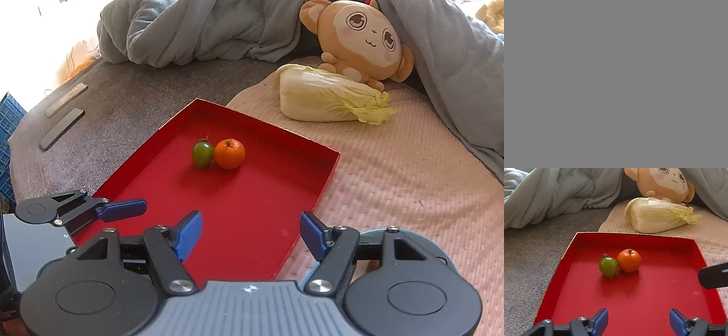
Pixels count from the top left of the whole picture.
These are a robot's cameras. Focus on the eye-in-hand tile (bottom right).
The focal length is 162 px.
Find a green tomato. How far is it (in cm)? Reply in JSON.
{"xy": [608, 267], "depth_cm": 24.9}
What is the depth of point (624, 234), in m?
0.302
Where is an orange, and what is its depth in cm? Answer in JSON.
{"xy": [629, 260], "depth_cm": 25.8}
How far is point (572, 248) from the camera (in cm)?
27.9
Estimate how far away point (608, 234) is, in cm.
30.1
